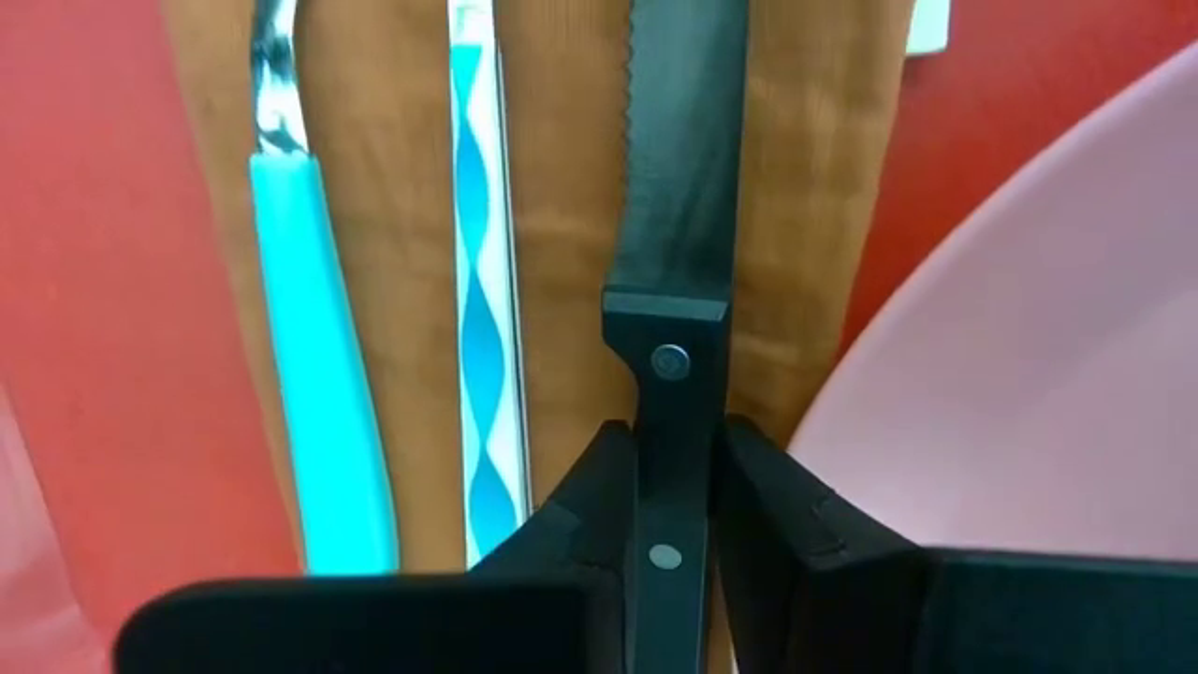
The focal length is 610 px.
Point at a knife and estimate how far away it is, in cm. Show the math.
Pixel: (676, 206)
Edges: (605, 331), (724, 339)
Apparent span = sqrt((724 - 605)^2 + (339 - 331)^2) = 119 px
Physical span: about 1.8 cm
Depth = focal length * physical span / apparent span = 610 * 1.8 / 119 = 9.2 cm
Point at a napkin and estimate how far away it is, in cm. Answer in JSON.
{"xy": [560, 188], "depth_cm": 10.0}
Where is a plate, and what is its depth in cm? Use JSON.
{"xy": [1013, 375], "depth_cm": 9.6}
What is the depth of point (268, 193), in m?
0.104
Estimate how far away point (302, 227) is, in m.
0.106
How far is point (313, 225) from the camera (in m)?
0.107
